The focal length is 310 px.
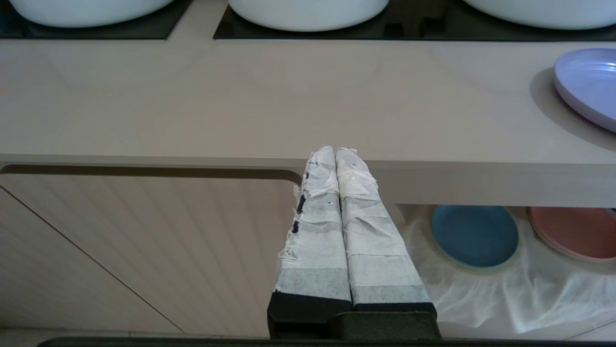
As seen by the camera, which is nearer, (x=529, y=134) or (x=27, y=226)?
(x=529, y=134)

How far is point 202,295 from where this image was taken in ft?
2.244

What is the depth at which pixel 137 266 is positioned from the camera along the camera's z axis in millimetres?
576

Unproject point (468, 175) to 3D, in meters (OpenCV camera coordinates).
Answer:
(0.177, -0.003, 0.347)

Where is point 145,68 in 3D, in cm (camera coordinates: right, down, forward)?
(-24.1, -16.1, 45.9)

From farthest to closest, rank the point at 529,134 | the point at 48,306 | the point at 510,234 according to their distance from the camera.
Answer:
the point at 48,306 > the point at 510,234 > the point at 529,134

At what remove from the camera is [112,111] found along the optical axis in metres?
0.398

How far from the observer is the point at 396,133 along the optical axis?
0.362 m

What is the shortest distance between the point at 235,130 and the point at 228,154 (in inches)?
1.57

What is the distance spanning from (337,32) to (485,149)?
0.311 metres

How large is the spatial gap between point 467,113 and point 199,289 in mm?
598

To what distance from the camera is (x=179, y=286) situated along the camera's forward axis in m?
0.655

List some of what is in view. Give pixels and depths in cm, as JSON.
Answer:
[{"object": "pink plate", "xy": [575, 233], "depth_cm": 71.1}, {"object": "blue plate", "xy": [474, 236], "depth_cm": 72.1}]

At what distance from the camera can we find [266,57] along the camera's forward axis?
47.3 centimetres

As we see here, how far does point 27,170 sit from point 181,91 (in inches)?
8.08

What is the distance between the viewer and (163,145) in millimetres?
356

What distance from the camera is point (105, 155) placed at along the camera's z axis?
349mm

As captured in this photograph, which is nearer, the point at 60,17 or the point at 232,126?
the point at 232,126
